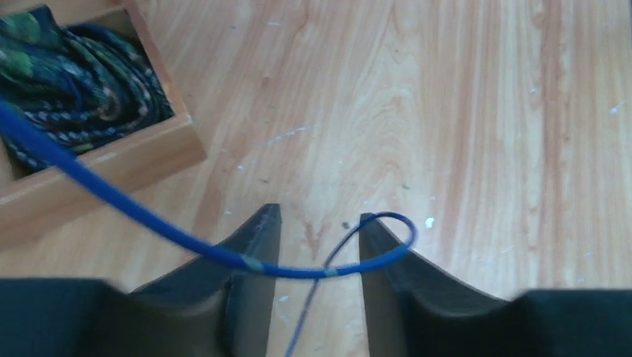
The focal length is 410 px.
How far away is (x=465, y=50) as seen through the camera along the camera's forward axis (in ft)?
0.97

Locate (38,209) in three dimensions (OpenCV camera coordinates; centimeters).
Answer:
(-14.2, 1.6, 21.0)

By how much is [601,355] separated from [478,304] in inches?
1.46

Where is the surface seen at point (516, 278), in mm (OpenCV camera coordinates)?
(117, 58, 237)

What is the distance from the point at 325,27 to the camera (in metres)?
0.30

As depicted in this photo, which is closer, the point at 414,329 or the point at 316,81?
the point at 414,329

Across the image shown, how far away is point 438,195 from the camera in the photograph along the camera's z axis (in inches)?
9.95

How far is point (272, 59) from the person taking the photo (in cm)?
28.4

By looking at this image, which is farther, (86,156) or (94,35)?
(94,35)

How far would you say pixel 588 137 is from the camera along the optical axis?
0.897ft

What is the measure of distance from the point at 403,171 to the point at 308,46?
0.11 metres

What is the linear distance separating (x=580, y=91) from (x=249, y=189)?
0.24 meters

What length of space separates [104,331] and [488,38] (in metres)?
0.33

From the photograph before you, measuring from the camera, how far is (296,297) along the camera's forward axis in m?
0.23

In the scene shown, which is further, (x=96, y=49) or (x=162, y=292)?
(x=96, y=49)

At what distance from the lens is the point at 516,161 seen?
0.26 meters

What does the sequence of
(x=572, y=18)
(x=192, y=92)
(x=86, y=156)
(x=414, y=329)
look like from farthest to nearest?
(x=572, y=18), (x=192, y=92), (x=86, y=156), (x=414, y=329)

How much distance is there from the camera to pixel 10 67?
0.19m

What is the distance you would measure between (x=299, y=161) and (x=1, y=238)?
16.7cm

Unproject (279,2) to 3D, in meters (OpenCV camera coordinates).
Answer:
(-0.028, -0.132, 0.303)

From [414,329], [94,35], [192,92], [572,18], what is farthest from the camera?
[572,18]

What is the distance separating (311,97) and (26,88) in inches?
6.23

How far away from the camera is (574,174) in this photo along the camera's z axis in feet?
0.86
